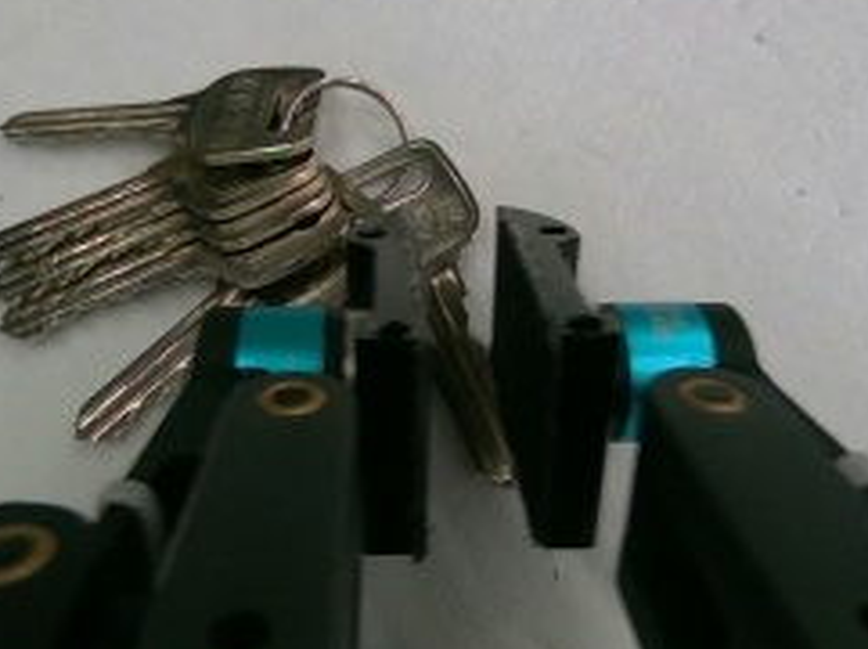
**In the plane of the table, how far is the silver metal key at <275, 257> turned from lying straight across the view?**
13°

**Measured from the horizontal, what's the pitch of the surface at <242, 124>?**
9°

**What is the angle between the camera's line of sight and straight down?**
19°

